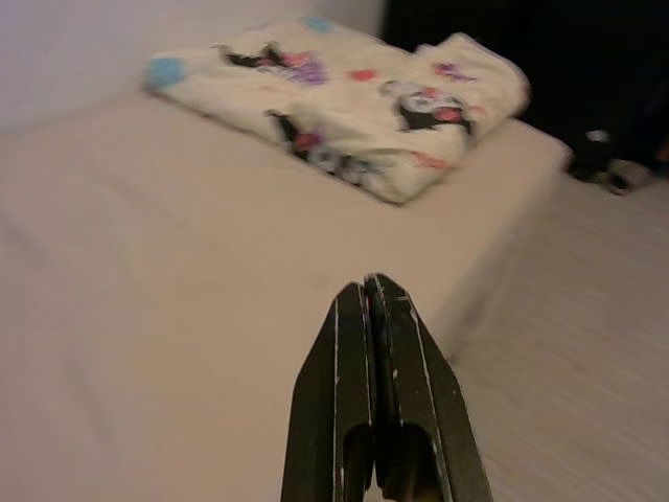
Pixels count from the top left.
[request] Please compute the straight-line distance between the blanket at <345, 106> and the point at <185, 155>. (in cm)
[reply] 31.6
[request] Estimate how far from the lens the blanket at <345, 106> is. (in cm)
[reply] 80.6
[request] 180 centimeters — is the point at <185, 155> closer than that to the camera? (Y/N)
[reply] Y
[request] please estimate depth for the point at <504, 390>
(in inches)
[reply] 39.1
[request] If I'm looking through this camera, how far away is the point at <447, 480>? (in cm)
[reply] 6.3
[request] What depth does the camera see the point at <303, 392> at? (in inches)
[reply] 3.0
